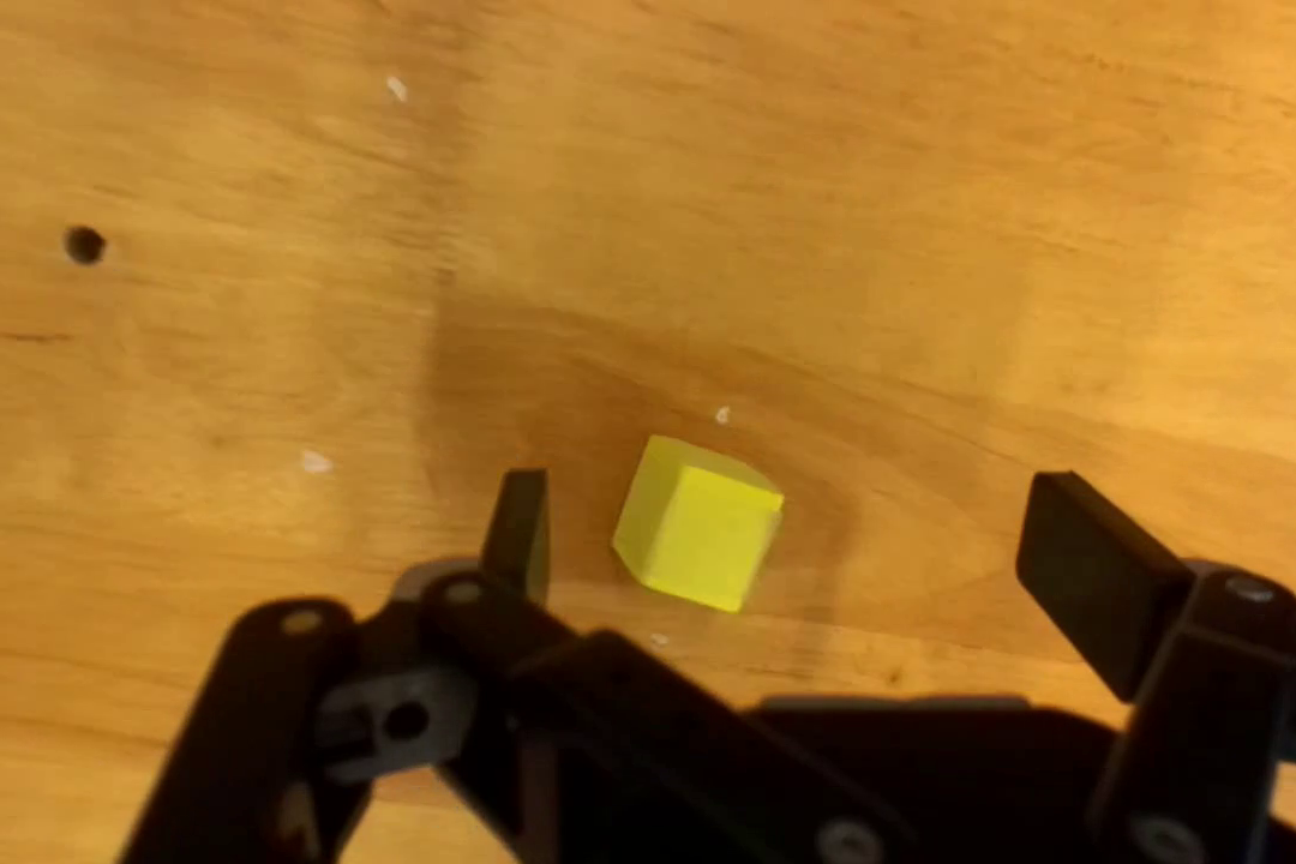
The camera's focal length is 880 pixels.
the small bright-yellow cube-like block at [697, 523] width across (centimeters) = 4.1
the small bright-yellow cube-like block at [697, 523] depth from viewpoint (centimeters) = 22.2
